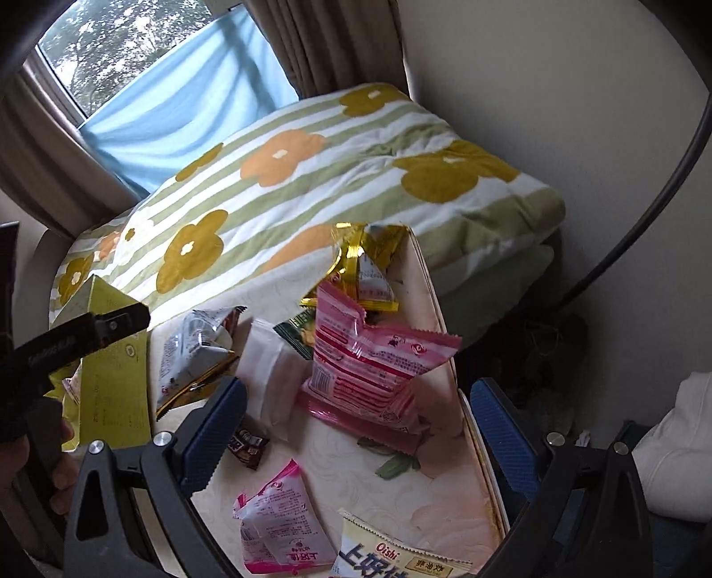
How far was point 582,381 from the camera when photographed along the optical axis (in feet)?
1.82

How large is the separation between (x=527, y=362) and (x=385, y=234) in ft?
1.80

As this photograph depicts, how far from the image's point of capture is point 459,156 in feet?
1.66

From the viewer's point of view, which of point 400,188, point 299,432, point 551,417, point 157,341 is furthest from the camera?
point 551,417

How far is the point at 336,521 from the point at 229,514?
12.2 centimetres

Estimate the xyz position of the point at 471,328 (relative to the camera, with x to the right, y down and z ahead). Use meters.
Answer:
(0.241, 0.051, 0.534)

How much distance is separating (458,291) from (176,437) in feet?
1.51

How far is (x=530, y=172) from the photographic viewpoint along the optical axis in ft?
1.80

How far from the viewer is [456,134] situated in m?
0.58

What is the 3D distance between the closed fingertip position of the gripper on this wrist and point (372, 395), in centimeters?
4.9

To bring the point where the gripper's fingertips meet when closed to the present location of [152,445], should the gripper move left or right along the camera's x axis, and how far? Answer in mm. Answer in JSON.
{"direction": "left", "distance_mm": 64}

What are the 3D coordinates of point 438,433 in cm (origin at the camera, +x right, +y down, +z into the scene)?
(6.8, 10.7, 19.9)

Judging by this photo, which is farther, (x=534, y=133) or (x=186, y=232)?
(x=186, y=232)

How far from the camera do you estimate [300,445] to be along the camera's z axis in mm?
222

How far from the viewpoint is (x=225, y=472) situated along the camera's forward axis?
0.22 meters

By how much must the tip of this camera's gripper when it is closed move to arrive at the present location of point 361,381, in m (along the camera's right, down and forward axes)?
(0.003, 0.014, 0.044)

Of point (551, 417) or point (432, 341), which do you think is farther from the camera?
point (551, 417)

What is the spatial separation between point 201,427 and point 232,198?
0.79 meters

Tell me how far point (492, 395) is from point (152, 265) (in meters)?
0.94

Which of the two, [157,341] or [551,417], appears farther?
[551,417]

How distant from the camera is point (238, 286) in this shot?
32.2 cm

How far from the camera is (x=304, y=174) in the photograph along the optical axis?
662 mm

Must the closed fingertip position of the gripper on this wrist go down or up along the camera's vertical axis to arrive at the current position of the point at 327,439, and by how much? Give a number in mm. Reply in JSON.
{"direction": "down", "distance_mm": 83}

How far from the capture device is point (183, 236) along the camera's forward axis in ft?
2.28

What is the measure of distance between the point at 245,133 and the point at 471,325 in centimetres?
100.8

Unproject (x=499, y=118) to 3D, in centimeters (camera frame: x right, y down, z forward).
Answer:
(40.2, -52.0, 55.2)

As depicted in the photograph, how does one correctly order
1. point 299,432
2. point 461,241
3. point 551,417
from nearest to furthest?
point 299,432, point 461,241, point 551,417
